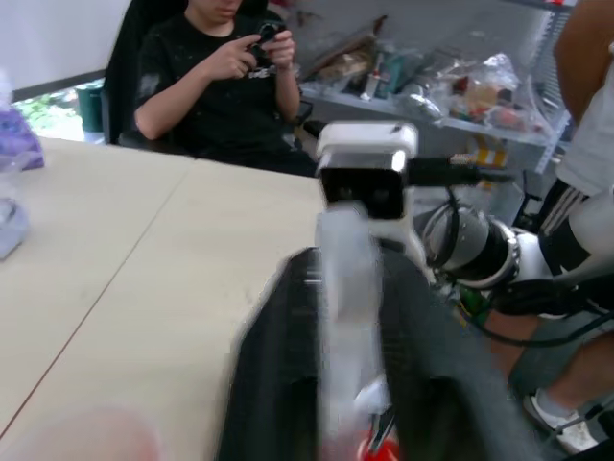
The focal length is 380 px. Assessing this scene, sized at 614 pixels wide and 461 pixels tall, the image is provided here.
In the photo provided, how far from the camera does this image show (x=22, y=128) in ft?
1.709

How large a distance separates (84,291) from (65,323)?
43mm

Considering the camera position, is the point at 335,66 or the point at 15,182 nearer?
the point at 15,182

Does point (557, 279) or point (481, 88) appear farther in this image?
point (481, 88)

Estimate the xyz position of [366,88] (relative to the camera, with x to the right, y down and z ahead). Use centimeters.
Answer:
(23.4, -57.7, 151.4)

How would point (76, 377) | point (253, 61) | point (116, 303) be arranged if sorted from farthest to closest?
point (253, 61) > point (116, 303) > point (76, 377)

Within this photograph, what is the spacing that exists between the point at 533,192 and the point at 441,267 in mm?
1059

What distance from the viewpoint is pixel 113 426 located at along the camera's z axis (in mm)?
265

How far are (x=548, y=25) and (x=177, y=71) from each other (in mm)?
1364

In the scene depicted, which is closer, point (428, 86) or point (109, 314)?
point (109, 314)

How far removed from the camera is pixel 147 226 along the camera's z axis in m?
0.485

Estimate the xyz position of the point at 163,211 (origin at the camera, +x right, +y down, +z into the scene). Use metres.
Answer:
(-0.199, -0.029, 0.521)

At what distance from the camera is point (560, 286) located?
0.323 m

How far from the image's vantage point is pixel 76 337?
327mm

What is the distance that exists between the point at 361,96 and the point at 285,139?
0.563m

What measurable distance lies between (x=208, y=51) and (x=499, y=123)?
1.141 meters

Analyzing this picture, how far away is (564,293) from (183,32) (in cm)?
105.6

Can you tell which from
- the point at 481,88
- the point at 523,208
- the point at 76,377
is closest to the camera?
the point at 76,377

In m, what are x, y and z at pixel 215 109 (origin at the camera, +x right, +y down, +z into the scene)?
(-0.249, -0.333, 1.017)

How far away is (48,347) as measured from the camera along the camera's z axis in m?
0.314

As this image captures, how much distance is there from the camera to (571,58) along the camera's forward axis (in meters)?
0.842

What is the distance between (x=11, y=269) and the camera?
380mm

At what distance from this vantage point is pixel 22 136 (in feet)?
1.691
